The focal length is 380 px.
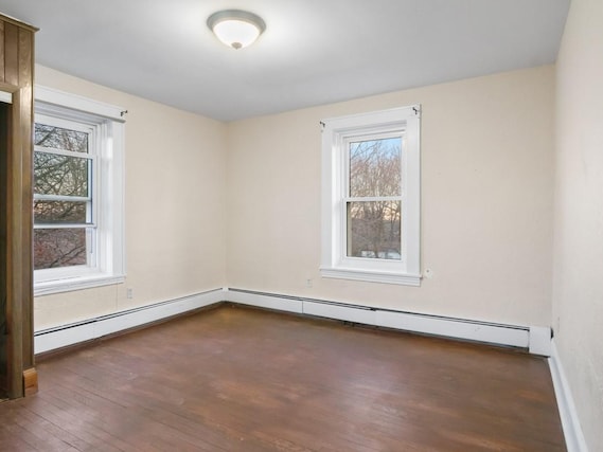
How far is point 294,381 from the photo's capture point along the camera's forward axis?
2.82 metres

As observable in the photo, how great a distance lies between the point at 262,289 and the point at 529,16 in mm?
3931

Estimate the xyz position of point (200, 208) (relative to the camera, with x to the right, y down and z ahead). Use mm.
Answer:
(-1324, -236, 4956)

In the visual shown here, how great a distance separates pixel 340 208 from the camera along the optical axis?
4553 millimetres

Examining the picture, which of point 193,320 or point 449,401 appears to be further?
point 193,320

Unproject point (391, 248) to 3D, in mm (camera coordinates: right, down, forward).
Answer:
(1007, 250, 4252)

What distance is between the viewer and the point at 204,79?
3645mm

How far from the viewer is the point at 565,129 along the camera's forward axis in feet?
8.83

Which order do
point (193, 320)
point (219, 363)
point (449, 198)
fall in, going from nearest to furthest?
point (219, 363)
point (449, 198)
point (193, 320)

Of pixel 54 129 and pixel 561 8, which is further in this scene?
pixel 54 129

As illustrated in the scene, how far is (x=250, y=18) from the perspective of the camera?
248 centimetres

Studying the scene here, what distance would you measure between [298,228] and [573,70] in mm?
3121

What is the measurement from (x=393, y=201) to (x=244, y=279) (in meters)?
2.29

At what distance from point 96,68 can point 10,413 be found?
2.76 meters

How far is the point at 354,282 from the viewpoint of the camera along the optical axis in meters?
4.36

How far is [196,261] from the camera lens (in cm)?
490

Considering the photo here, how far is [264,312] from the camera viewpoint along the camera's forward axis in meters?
4.86

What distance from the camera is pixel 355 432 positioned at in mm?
2158

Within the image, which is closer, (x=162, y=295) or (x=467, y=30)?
(x=467, y=30)

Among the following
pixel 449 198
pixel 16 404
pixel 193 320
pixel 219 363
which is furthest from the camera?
pixel 193 320

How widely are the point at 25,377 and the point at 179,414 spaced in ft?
3.79

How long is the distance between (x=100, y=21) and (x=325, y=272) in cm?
324

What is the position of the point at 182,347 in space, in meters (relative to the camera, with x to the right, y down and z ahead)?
(-1.11, 1.14, 3.53)
